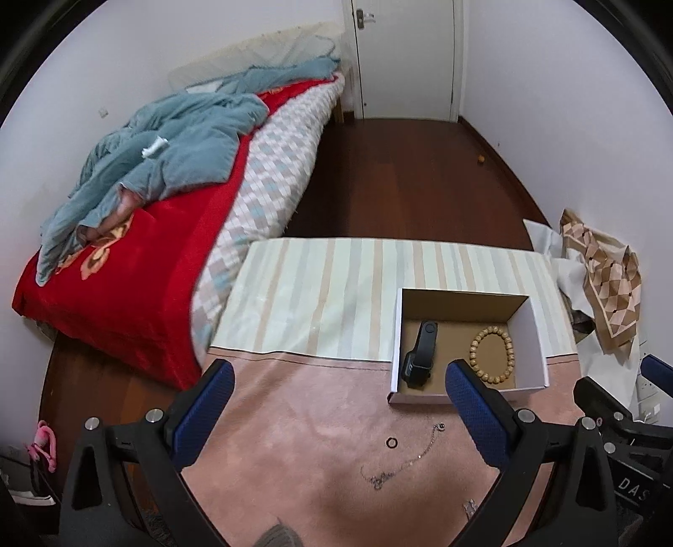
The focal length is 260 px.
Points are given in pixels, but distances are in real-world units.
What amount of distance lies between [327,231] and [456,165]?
958 millimetres

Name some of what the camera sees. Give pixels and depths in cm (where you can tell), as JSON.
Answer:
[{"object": "thin necklace", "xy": [378, 481]}, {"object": "black smartwatch", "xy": [421, 351], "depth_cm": 26.2}, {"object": "white cardboard box", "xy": [400, 337]}, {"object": "dark ring", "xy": [392, 442]}, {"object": "red cover", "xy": [126, 269], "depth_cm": 37.6}, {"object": "striped cloth", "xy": [337, 286], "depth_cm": 37.9}]

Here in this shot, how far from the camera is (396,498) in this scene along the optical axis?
0.210 meters

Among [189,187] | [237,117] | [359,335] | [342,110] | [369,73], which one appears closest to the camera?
[359,335]

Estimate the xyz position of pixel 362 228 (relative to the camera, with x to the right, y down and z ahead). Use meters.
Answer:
(0.103, -0.244, 1.081)

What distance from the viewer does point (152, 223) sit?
458mm

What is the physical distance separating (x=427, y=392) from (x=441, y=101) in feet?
7.641

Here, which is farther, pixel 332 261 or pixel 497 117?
pixel 497 117

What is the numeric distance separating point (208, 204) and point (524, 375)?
60.6cm

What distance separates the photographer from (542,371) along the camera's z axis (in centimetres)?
20.8

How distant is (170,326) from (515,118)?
1.736 metres

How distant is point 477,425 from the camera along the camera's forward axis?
7.4 centimetres

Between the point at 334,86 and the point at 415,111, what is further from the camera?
the point at 415,111

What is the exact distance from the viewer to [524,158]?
1015 mm

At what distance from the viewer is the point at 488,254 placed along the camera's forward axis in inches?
15.29

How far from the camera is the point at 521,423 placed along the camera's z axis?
5.8 centimetres

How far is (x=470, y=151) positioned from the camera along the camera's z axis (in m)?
1.460

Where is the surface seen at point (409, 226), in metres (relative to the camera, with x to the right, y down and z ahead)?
(0.303, -0.253, 1.065)
